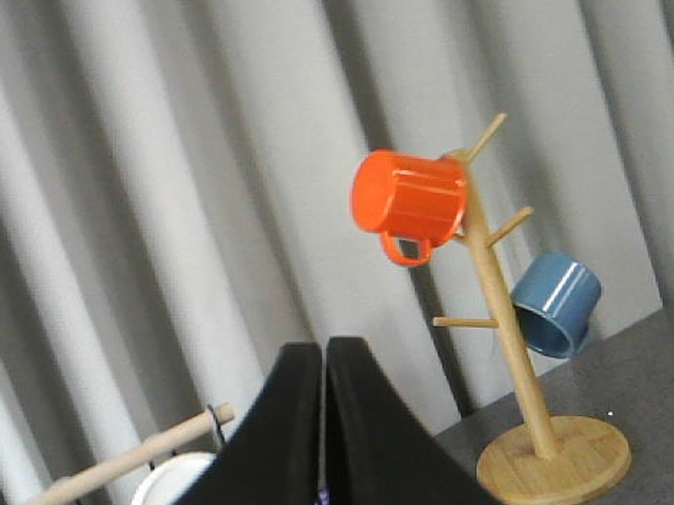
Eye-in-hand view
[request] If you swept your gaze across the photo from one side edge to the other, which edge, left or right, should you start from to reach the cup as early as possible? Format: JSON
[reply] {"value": "right"}
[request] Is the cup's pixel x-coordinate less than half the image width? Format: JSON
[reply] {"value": "no"}
